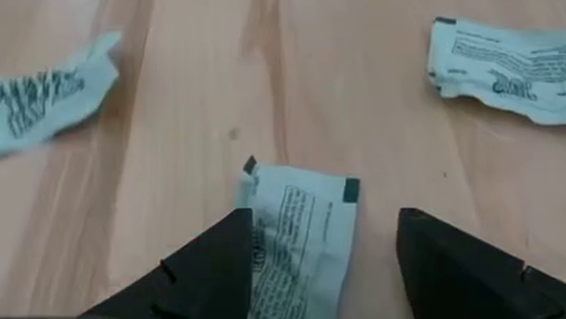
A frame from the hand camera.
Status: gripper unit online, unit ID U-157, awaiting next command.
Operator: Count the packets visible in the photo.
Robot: Three packets
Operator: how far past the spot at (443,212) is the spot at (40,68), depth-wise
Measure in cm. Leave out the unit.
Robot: 4
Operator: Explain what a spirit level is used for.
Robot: A spirit level is used to check whether a surface is perfectly horizontal or vertical.
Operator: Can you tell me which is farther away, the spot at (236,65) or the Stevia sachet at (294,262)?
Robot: spot at (236,65)
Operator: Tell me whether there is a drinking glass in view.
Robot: No, there is no drinking glass in view.
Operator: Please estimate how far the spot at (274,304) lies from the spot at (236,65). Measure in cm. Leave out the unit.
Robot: 8
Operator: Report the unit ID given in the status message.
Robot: U-157
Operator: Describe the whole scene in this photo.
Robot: Pale green packets with dark printing lie spread out on a light wooden surface. Two black gripper fingers reach in from the bottom edge, with one packet lying between them. The other packets are near the left and right edges of the view.
